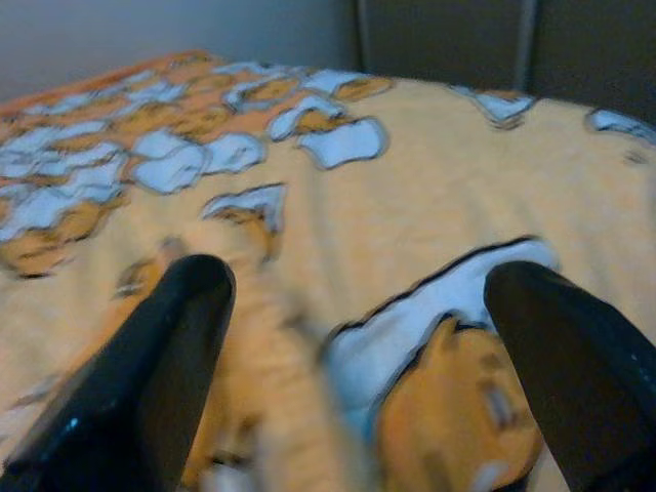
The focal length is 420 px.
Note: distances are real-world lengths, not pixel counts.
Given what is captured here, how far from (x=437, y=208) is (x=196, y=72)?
0.83m

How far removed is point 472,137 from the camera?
1.546ft

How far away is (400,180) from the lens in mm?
423

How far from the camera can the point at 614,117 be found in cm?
46.6

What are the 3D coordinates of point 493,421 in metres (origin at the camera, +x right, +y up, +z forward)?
(0.103, -0.112, 0.267)

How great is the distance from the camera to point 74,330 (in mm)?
324

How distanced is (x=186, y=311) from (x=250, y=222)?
0.33m

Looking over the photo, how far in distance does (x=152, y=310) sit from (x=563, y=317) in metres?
0.07

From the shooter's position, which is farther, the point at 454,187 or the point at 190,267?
the point at 454,187

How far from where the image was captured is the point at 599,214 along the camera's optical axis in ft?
1.20

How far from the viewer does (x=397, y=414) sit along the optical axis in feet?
0.85

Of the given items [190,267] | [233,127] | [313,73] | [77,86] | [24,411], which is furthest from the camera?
[77,86]

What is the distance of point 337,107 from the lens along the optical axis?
0.61 metres

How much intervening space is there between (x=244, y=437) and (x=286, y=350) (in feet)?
0.14

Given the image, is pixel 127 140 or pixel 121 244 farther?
pixel 127 140

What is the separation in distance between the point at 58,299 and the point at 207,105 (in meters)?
0.51

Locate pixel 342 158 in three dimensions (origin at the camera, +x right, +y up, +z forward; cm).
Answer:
(1.2, 10.1, 47.8)

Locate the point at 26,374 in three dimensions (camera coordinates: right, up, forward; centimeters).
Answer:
(-21.7, -9.0, 29.5)

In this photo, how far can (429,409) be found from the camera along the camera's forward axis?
0.26 meters

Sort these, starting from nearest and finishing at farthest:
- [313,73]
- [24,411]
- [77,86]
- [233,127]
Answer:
[24,411] < [233,127] < [313,73] < [77,86]

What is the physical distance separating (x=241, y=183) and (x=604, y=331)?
44.3 cm

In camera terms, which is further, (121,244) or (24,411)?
(121,244)

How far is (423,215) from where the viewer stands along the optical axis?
375 millimetres
